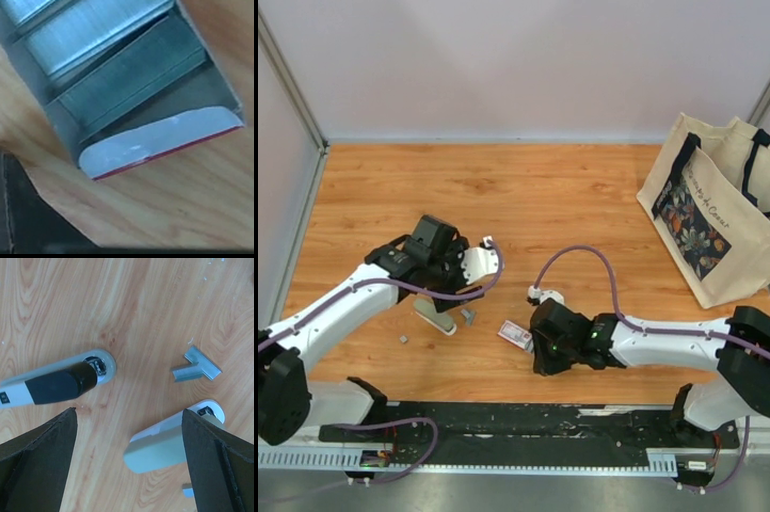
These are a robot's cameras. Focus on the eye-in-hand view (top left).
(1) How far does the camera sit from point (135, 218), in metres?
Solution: I'd estimate 0.152 m.
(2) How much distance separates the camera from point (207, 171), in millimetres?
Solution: Maybe 142 mm.
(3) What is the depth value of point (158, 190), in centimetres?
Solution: That's 14.7 cm.
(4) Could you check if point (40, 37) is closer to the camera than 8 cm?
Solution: No
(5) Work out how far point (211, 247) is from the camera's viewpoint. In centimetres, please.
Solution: 15.2 cm, roughly.
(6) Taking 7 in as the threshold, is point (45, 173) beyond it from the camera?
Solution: No
